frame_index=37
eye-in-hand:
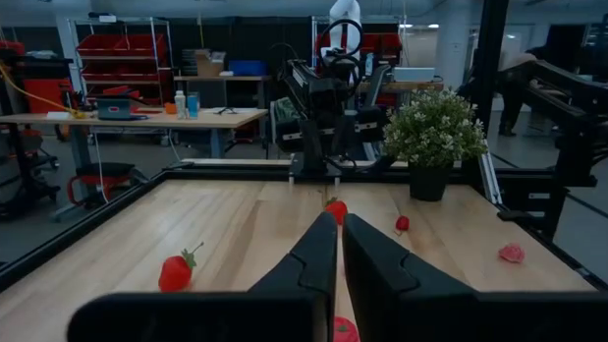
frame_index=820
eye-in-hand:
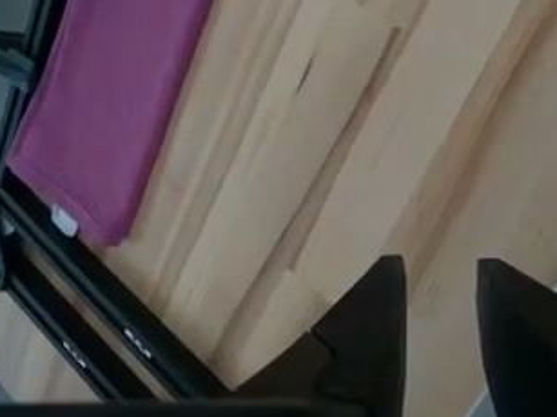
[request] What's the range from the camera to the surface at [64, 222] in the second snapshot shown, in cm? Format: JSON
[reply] {"value_cm": 48}
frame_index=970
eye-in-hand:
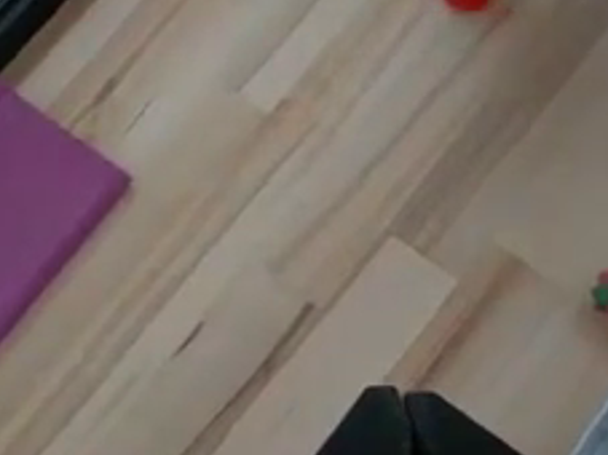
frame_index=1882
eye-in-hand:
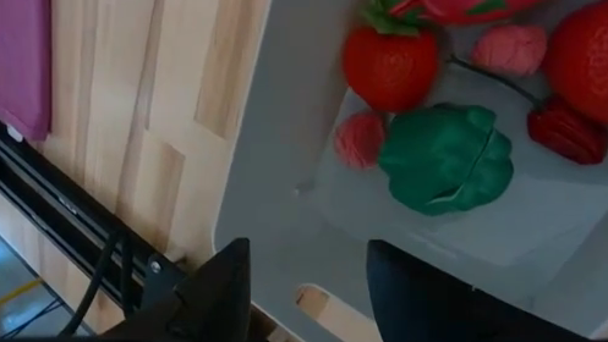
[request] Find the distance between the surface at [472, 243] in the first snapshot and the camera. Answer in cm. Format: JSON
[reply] {"value_cm": 48}
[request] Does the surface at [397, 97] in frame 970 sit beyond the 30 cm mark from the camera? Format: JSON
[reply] {"value": true}
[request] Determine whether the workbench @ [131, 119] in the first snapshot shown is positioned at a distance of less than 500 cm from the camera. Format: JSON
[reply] {"value": true}
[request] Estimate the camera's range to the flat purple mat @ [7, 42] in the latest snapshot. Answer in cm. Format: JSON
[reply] {"value_cm": 34}
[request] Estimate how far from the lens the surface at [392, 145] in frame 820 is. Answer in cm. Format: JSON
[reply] {"value_cm": 31}
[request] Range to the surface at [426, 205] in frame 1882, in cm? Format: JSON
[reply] {"value_cm": 16}
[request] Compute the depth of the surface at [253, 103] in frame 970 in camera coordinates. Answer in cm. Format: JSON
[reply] {"value_cm": 48}
